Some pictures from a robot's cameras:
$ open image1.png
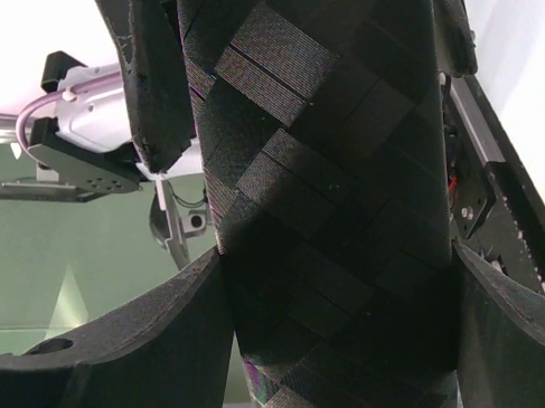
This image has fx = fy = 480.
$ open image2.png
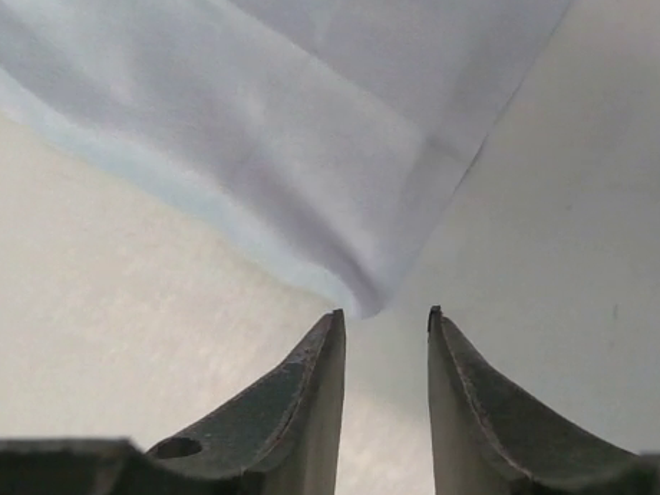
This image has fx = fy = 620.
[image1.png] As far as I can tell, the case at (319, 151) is 11 centimeters from the camera.
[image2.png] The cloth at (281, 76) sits 18 centimeters from the camera.
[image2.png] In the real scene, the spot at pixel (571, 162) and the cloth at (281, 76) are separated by 9 centimeters, point to point.
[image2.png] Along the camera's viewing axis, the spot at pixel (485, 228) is 18 centimeters out.
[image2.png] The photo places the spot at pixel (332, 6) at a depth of 17 centimeters.
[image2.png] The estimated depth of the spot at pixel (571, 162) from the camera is 17 centimeters.
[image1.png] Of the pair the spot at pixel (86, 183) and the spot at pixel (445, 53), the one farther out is the spot at pixel (86, 183).
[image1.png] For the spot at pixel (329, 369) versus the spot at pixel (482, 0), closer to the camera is the spot at pixel (329, 369).
